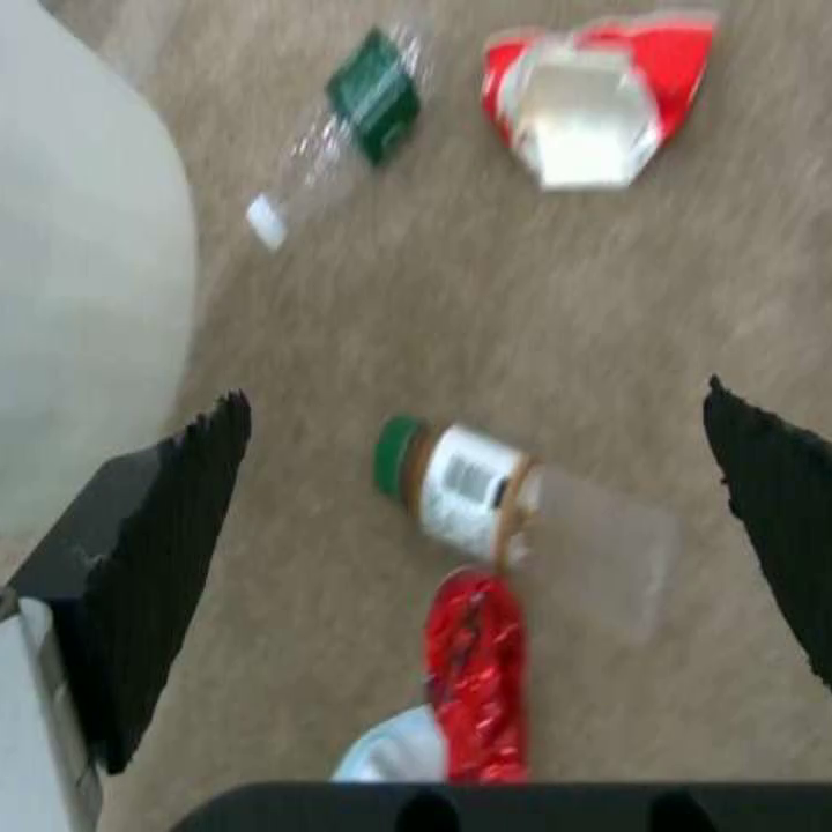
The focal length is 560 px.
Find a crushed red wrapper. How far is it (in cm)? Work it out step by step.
Location: (475, 622)
Opposite edges: (429, 677), (523, 675)
Size in pixels = sqrt((523 - 429)^2 + (677 - 675)^2) = 94 px
Real size: about 4.8 cm
Depth = focal length * real size / size in pixels = 560 * 4.8 / 94 = 28.6 cm
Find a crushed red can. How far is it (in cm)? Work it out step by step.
Location: (582, 102)
Opposite edges: (490, 116), (695, 94)
Size in pixels = sqrt((695 - 490)^2 + (116 - 94)^2) = 206 px
Real size: about 13.4 cm
Depth = focal length * real size / size in pixels = 560 * 13.4 / 206 = 36.4 cm
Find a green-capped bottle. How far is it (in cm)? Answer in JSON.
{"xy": [374, 94], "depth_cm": 41.4}
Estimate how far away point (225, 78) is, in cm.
55.7
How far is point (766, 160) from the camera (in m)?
0.358
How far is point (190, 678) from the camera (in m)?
0.386
